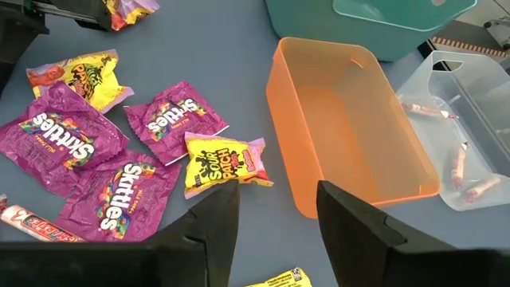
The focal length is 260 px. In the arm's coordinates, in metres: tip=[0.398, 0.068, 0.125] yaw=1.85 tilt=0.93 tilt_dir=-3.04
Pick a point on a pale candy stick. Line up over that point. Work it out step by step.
Pale candy stick: pixel (34, 226)
Where the gripper would land: (234, 245)
Offset right in the image ≈ -0.144 m
Offset up in the image ≈ 0.004 m
Image right, in the arm's axes = (cos(yaw), sin(yaw)) = (cos(1.85), sin(1.85)) = (-0.276, 0.961)
Image up, in the arm's axes = (-sin(yaw), cos(yaw)) = (-0.961, -0.276)
Move = offset right × image right + offset up × image up = -0.144 × (-0.276, 0.961) + 0.004 × (-0.961, -0.276) = (0.036, -0.139) m
New position = tip + move = (0.398, 0.068) + (0.036, -0.139) = (0.434, -0.071) m
Length of the move = √(0.036² + (-0.139)²) = 0.144 m
Lined up to begin with (within 0.02 m)? 0.144 ≥ 0.02, so no
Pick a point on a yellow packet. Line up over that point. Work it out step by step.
Yellow packet: pixel (85, 71)
Where the gripper would land: (234, 245)
Offset right in the image ≈ -0.149 m
Offset up in the image ≈ 0.140 m
Image right, in the arm's axes = (cos(yaw), sin(yaw)) = (cos(1.85), sin(1.85)) = (-0.276, 0.961)
Image up, in the arm's axes = (-sin(yaw), cos(yaw)) = (-0.961, -0.276)
Move = offset right × image right + offset up × image up = -0.149 × (-0.276, 0.961) + 0.140 × (-0.961, -0.276) = (-0.093, -0.182) m
New position = tip + move = (0.398, 0.068) + (-0.093, -0.182) = (0.305, -0.114) m
Length of the move = √((-0.093)² + (-0.182)²) = 0.204 m
Lined up to begin with (within 0.02 m)? 0.204 ≥ 0.02, so no
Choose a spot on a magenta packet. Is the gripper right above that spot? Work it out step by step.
Magenta packet: pixel (179, 112)
Where the gripper would land: (234, 245)
Offset right in the image ≈ -0.063 m
Offset up in the image ≈ 0.120 m
Image right, in the arm's axes = (cos(yaw), sin(yaw)) = (cos(1.85), sin(1.85)) = (-0.276, 0.961)
Image up, in the arm's axes = (-sin(yaw), cos(yaw)) = (-0.961, -0.276)
Move = offset right × image right + offset up × image up = -0.063 × (-0.276, 0.961) + 0.120 × (-0.961, -0.276) = (-0.098, -0.094) m
New position = tip + move = (0.398, 0.068) + (-0.098, -0.094) = (0.300, -0.026) m
Length of the move = √((-0.098)² + (-0.094)²) = 0.136 m
Lined up (within 0.02 m)? 0.136 ≥ 0.02, so no
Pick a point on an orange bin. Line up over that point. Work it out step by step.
Orange bin: pixel (351, 146)
Where the gripper would land: (234, 245)
Offset right in the image ≈ 0.140 m
Offset up in the image ≈ 0.121 m
Image right, in the arm's axes = (cos(yaw), sin(yaw)) = (cos(1.85), sin(1.85)) = (-0.276, 0.961)
Image up, in the arm's axes = (-sin(yaw), cos(yaw)) = (-0.961, -0.276)
Move = offset right × image right + offset up × image up = 0.140 × (-0.276, 0.961) + 0.121 × (-0.961, -0.276) = (-0.155, 0.101) m
New position = tip + move = (0.398, 0.068) + (-0.155, 0.101) = (0.243, 0.169) m
Length of the move = √((-0.155)² + 0.101²) = 0.185 m
Lined up to begin with (within 0.02 m)? 0.185 ≥ 0.02, so no
